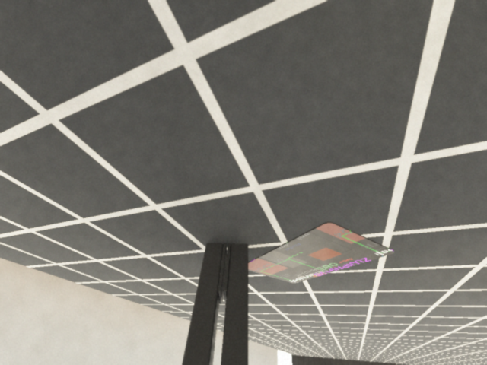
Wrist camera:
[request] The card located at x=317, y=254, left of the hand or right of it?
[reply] right
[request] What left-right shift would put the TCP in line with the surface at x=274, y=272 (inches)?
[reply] right: 1.3 in
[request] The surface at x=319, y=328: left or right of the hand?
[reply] right
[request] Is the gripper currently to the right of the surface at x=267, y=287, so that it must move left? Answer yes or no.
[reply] no
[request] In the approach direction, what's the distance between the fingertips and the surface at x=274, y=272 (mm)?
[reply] ~8 mm
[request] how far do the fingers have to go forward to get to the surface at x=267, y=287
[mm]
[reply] ~19 mm
